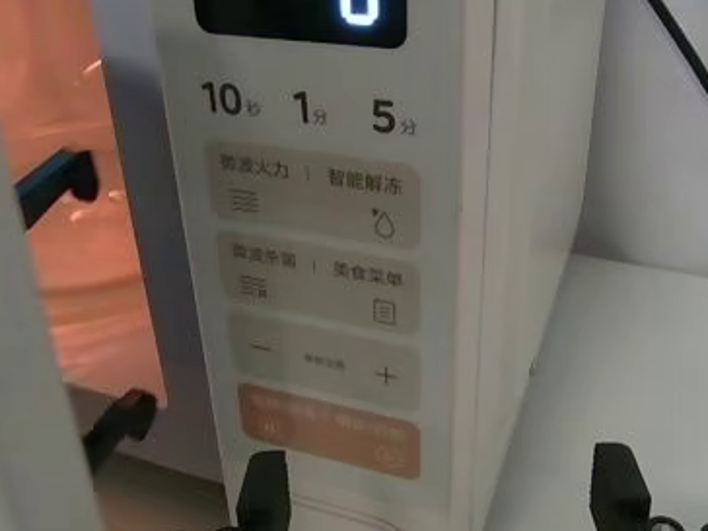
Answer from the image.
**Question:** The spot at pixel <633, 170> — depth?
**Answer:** Approximately 45.0cm

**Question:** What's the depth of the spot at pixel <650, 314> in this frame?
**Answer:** Approximately 42.6cm

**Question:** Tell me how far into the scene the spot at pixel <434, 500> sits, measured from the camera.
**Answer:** Approximately 23.5cm

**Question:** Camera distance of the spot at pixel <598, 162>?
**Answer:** Approximately 45.7cm

